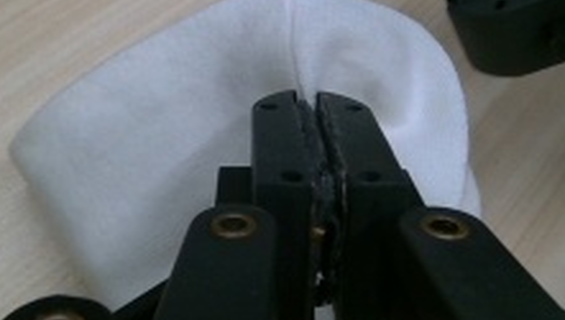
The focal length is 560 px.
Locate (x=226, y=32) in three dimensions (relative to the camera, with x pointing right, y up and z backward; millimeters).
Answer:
(-10, 23, -99)

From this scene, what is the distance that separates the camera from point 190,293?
2.33 inches

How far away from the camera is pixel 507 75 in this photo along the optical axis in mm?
129

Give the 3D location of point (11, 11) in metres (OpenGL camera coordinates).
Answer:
(-0.079, 0.043, -0.153)

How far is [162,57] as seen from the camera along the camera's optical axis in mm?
98

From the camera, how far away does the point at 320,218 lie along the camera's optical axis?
0.079 metres

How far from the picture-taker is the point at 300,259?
7.6cm

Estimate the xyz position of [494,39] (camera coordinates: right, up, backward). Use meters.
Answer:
(0.046, 0.027, -0.122)

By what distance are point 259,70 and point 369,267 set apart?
4.1cm

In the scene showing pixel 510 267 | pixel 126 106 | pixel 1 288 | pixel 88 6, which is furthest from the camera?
pixel 88 6

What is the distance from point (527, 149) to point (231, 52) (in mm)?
106

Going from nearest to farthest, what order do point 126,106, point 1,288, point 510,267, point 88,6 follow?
point 510,267 → point 126,106 → point 1,288 → point 88,6

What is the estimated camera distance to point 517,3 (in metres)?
0.117

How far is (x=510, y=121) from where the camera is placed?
0.554 feet

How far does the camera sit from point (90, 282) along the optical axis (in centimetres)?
10.3

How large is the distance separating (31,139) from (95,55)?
0.060 m

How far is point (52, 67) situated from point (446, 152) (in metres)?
0.106

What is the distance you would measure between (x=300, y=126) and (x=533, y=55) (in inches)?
2.59

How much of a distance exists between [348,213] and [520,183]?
4.03 inches

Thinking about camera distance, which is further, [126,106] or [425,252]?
[126,106]

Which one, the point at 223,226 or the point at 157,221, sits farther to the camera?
the point at 157,221

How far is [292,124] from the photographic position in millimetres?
88
